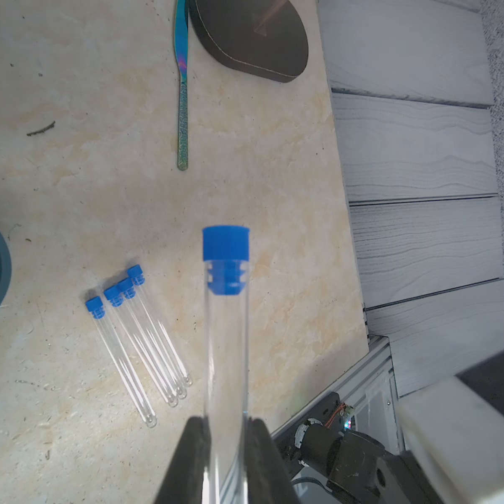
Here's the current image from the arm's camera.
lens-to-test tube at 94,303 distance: 29.6 centimetres
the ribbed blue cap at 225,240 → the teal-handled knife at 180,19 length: 41.3 centimetres
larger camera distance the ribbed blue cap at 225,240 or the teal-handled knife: The teal-handled knife
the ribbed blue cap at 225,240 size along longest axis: 1.3 centimetres
